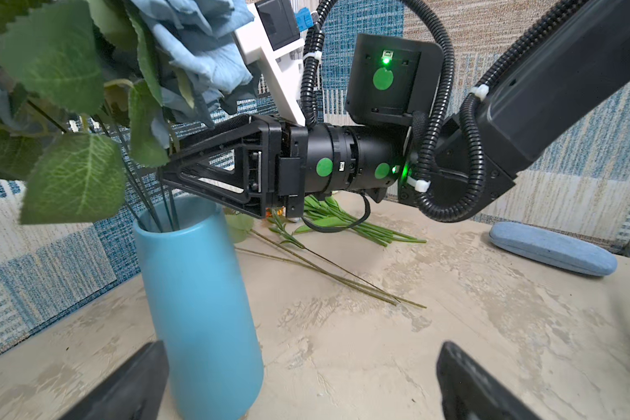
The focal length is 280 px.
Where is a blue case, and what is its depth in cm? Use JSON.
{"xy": [551, 248], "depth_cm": 45.0}
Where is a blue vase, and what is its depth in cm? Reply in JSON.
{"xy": [199, 307], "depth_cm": 23.6}
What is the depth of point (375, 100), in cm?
22.6
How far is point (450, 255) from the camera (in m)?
0.502
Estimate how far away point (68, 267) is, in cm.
47.3
